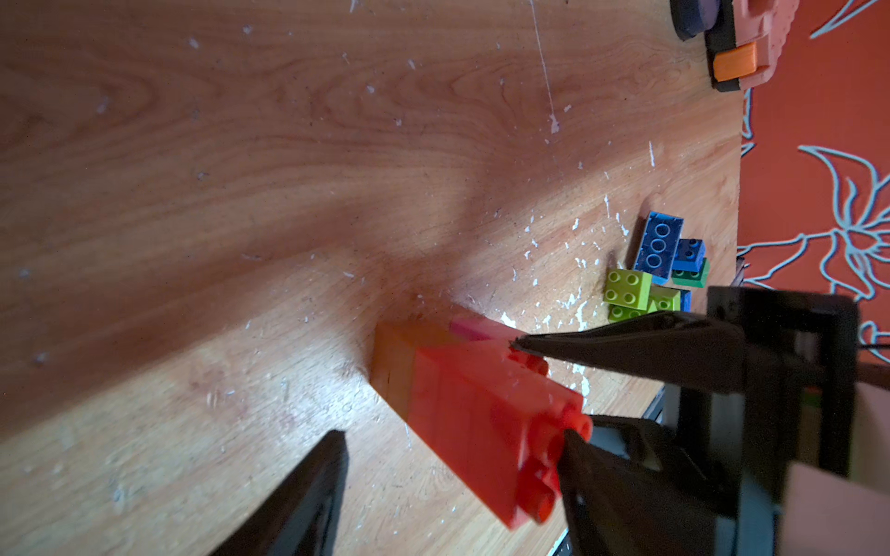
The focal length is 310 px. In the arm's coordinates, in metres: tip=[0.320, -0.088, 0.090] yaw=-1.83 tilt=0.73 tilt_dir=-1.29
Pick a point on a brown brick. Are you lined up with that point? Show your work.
Brown brick: pixel (397, 366)
Where the gripper would land if lowered vertically: (358, 363)
Offset right in the image: about 0.010 m
Offset up in the image: about 0.004 m
Image right, in the arm's axes = (cos(yaw), sin(yaw)) = (cos(-1.83), sin(-1.83)) = (-0.256, -0.967)
Image up, in the arm's axes = (-sin(yaw), cos(yaw)) = (0.967, -0.256)
Move = offset right * image right + offset up * image up = 0.010 * (-0.256, -0.967) + 0.004 * (0.967, -0.256) = (0.001, -0.011) m
Target = tip + move = (0.320, -0.088) + (0.001, -0.011) = (0.321, -0.099) m
Length of the move = sqrt(0.001^2 + (-0.011)^2) = 0.011 m
Lined up (within 0.02 m)? 0.011 < 0.02, so yes
